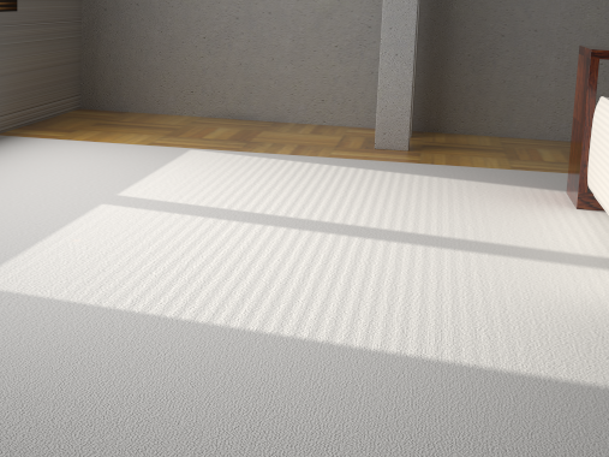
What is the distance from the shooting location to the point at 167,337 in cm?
278

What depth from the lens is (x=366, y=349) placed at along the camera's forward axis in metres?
2.74

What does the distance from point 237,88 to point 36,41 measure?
1.35 meters

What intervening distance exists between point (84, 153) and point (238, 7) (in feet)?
6.49

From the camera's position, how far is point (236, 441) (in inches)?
85.5

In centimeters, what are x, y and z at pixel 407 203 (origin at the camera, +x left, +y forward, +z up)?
(-45, 463, 11)

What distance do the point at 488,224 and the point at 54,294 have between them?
6.13 feet

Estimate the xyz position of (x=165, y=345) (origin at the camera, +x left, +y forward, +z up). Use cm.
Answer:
(34, 272, -29)

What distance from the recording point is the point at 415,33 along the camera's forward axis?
6012mm

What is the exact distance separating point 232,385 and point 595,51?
274 cm

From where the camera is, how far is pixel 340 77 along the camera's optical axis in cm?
707

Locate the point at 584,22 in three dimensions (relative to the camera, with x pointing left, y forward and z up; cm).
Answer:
(-184, 679, 135)

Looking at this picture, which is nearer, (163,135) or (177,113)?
(163,135)

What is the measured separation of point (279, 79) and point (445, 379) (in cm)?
481

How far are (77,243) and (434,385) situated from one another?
1.64 meters

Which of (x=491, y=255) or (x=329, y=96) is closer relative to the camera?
(x=491, y=255)

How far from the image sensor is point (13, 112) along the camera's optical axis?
6226mm

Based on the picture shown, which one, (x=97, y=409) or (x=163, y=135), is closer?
(x=97, y=409)

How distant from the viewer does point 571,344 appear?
9.27ft

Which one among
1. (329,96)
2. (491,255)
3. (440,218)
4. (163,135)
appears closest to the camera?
(491,255)

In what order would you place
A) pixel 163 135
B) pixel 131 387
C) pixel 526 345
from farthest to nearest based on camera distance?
pixel 163 135 > pixel 526 345 > pixel 131 387

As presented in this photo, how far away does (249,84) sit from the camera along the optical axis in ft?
23.5

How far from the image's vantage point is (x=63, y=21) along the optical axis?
271 inches
